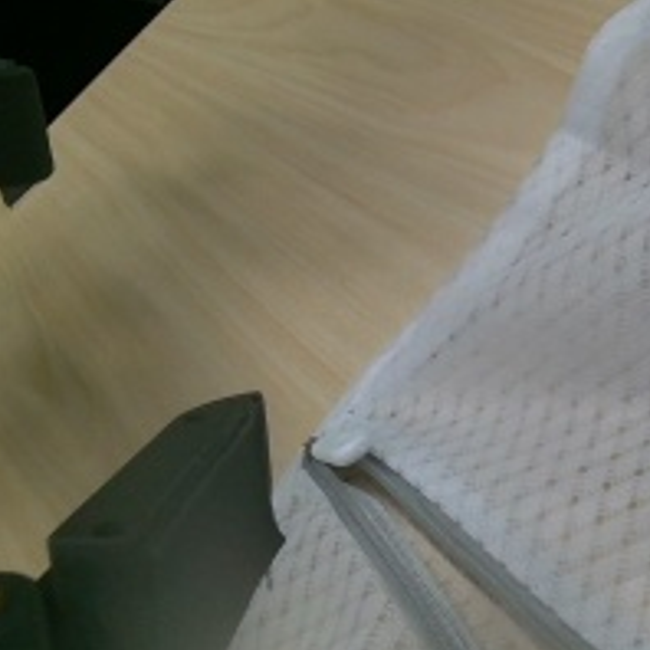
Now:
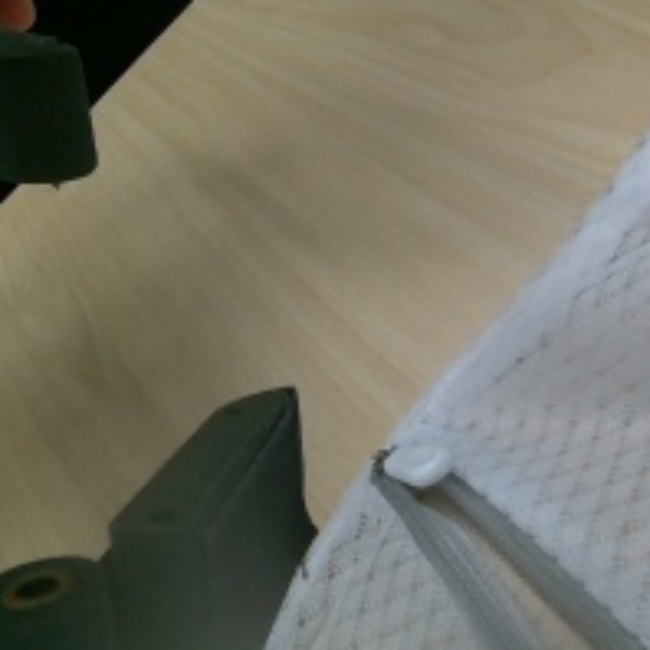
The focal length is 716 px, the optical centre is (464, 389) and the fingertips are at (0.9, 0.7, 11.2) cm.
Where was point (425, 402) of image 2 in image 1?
[351, 394]
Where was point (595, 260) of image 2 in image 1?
[499, 264]
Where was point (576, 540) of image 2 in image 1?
[478, 509]
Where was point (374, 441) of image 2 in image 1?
[305, 431]
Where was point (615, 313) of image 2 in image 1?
[511, 309]
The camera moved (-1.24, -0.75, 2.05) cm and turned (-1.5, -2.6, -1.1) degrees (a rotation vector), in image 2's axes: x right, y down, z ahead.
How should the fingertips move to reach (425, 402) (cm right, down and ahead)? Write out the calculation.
In image 1: (351, 394)
Lens distortion: small
Without the rotation = (351, 394) rotated by (1.5, 2.6, 1.1) degrees = (384, 373)
Shift in x = 384 - 425 = -41 px
Pixels from centre = 384 - 464 = -80 px
Depth = (focal length * move right - pixels from centre * move ahead) / shift = (716 * (-1.24) - (-80) * 2.05) / (-41) = (-887.84 - (-164)) / (-41) = -723.84 / (-41) = 17.7 cm
Right of the camera = (x - centre x) * depth / focal length = (425 - 464) * 17.7 / 716 = -1.0 cm
Down from the camera = (y - centre y) * depth / focal length = (402 - 389) * 17.7 / 716 = 0.3 cm
From the fingertips = (right, down, depth) - fingertips = (-1.0, 0.3, 17.7) - (0.9, 0.7, 11.2) = (-1.9, -0.4, 6.5) cm
Would closing now pinch that exact spot? no
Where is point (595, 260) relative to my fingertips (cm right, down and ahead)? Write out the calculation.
In image 1: (499, 264)
Lens distortion: small
Without the rotation = (499, 264) rotated by (1.5, 2.6, 1.1) degrees = (535, 245)
Shift in x = 535 - 595 = -60 px
Pixels from centre = 535 - 464 = 71 px
Depth = (focal length * move right - pixels from centre * move ahead) / shift = (716 * (-1.24) - 71 * 2.05) / (-60) = (-887.84 - 145.55) / (-60) = -1033.39 / (-60) = 17.2 cm
Right of the camera = (x - centre x) * depth / focal length = (595 - 464) * 17.2 / 716 = 3.1 cm
Down from the camera = (y - centre y) * depth / focal length = (260 - 389) * 17.2 / 716 = -3.1 cm
From the fingertips = (right, down, depth) - fingertips = (3.1, -3.1, 17.2) - (0.9, 0.7, 11.2) = (2.2, -3.8, 6.0) cm
Would closing now pinch that exact spot? no
